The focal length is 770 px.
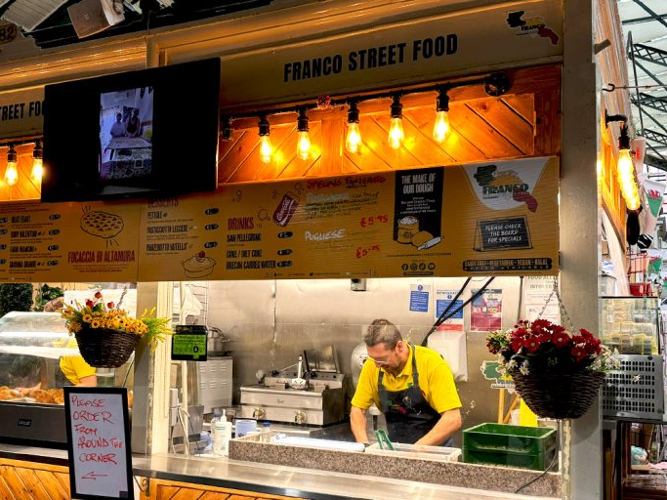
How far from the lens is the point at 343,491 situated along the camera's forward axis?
3.64 metres

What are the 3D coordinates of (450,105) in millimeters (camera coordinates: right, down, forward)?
(624, -768, 4122)

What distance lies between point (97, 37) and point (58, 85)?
40 cm

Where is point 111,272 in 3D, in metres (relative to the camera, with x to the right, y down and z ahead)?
(-1.34, 0.14, 4.61)

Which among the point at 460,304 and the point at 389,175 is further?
the point at 460,304

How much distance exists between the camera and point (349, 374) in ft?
20.6

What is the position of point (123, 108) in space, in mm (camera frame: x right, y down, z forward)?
(-1240, -834, 4521)

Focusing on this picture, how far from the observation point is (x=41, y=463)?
451 centimetres

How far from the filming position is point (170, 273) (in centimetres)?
445

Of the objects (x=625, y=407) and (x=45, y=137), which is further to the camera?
(x=45, y=137)

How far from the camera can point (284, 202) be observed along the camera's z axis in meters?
4.18

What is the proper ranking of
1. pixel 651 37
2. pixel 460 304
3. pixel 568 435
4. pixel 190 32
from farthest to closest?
pixel 651 37 → pixel 460 304 → pixel 190 32 → pixel 568 435

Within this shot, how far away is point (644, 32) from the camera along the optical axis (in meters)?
15.1

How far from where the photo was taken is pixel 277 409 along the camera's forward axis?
6.30 meters

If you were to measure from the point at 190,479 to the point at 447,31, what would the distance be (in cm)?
265

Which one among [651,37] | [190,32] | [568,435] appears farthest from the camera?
[651,37]

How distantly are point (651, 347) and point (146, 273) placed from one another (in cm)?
278

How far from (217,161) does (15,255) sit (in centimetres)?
163

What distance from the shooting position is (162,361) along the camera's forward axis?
466cm

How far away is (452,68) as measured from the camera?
3.91 metres

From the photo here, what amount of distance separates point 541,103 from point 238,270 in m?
1.81

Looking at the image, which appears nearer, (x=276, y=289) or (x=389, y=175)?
(x=389, y=175)

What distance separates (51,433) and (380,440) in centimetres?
205
